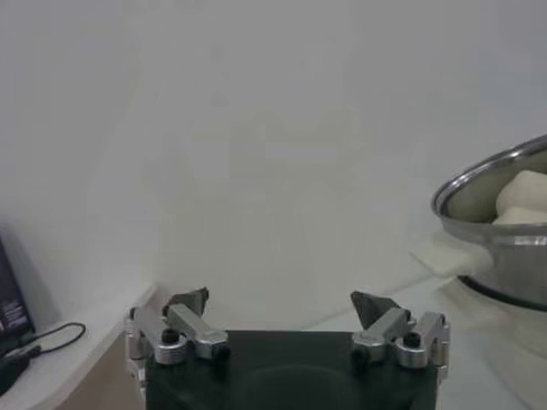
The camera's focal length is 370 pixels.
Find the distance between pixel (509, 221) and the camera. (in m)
Somewhere near 0.396m.
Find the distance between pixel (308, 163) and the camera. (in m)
Somewhere near 0.695m.
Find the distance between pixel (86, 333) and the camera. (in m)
Somewhere near 0.573m.
